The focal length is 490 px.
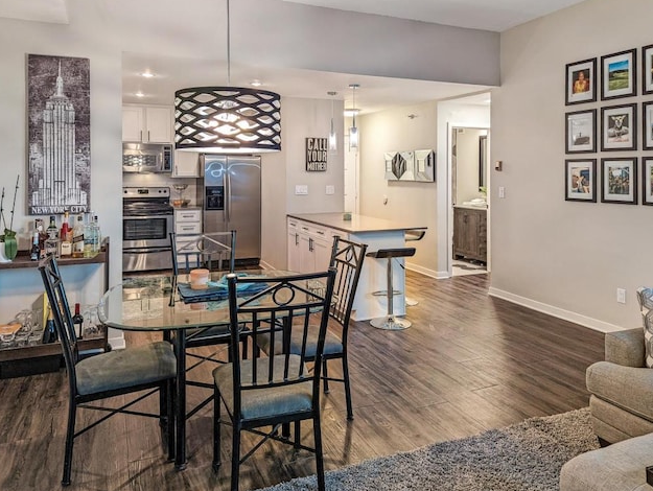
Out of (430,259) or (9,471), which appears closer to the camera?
(9,471)

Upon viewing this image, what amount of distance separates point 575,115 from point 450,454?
11.7ft

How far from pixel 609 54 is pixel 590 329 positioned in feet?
7.93

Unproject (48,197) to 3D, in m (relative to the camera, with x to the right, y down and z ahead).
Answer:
(-2.09, -0.36, 3.70)

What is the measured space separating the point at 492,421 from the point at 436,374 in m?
0.72

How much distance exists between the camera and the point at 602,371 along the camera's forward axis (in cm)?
237

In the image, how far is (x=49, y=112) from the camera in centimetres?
365

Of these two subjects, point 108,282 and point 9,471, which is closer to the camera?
point 9,471

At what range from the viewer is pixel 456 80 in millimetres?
5292

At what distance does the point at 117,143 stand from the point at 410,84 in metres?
3.08

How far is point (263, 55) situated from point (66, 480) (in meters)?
3.55

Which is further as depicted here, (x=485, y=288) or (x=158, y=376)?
(x=485, y=288)

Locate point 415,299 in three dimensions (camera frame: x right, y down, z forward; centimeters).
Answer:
(102, 62, 567)

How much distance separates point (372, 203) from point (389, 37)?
378 cm

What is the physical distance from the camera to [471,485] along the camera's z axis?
215cm

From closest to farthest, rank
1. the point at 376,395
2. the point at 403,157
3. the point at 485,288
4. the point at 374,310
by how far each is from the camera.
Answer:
the point at 376,395
the point at 374,310
the point at 485,288
the point at 403,157

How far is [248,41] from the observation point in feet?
14.1

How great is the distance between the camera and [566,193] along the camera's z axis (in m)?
4.75

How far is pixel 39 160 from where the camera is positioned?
12.0 ft

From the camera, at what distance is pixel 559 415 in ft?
9.12

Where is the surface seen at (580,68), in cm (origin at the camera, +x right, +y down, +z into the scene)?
(233, -162, 452)

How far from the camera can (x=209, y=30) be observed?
13.7 feet

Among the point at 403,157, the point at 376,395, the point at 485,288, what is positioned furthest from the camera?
the point at 403,157
